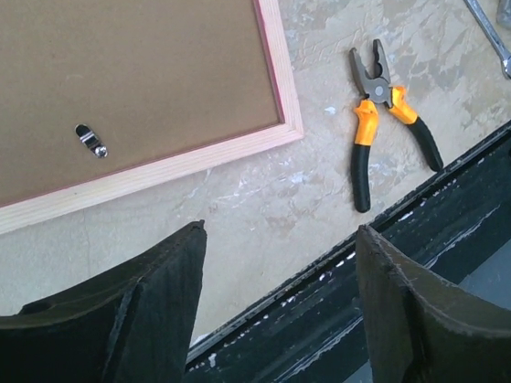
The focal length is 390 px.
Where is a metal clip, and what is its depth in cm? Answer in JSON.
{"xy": [87, 136], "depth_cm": 23.7}
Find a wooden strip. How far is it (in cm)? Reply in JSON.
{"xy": [1, 220], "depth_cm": 22.0}
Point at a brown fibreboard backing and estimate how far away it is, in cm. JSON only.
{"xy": [69, 35], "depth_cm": 22.7}
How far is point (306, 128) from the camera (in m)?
0.311
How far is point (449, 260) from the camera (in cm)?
41.1
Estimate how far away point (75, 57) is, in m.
0.230
